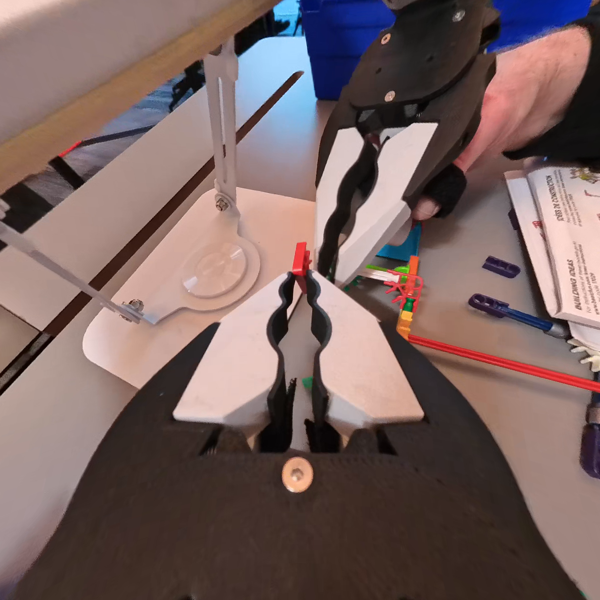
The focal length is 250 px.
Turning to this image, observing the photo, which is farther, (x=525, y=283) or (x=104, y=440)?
(x=525, y=283)

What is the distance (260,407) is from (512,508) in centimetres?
5.6

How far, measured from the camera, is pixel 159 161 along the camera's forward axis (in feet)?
1.173

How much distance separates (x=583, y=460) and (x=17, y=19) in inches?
10.97

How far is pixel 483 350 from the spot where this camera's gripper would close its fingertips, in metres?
0.138

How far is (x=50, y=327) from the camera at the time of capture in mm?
239

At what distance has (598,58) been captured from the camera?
0.150 meters

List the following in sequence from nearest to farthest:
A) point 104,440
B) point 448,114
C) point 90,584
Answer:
point 90,584 < point 104,440 < point 448,114

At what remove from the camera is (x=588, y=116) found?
0.170m

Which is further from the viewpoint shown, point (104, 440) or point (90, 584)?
point (104, 440)

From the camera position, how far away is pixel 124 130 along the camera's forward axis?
88.60 inches

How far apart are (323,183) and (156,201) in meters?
0.243

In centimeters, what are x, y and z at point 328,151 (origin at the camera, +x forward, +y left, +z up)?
(17.0, -1.9, 10.0)

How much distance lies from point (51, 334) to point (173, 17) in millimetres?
271

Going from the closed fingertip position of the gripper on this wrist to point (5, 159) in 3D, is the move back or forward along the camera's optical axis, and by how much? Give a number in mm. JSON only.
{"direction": "back", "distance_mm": 80}

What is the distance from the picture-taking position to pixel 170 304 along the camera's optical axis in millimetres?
221

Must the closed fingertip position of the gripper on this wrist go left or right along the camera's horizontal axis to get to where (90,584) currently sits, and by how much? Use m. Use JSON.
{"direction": "left", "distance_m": 0.031}

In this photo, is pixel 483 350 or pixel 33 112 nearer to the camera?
pixel 33 112

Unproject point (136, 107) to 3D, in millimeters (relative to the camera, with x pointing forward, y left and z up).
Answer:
(2472, 1609, 1895)

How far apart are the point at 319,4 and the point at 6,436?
53.4 centimetres

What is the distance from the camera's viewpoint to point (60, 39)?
6.7cm

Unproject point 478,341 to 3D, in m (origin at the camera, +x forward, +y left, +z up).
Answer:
(0.178, -0.126, -0.029)

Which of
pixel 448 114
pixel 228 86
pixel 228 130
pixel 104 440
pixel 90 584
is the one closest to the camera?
pixel 90 584

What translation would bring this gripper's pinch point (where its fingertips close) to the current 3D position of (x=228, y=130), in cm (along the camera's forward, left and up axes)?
(3.4, 5.2, 11.0)

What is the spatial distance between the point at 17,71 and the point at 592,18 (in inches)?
11.13

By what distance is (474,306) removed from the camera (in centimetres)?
18.4

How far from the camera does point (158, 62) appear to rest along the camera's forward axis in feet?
0.317
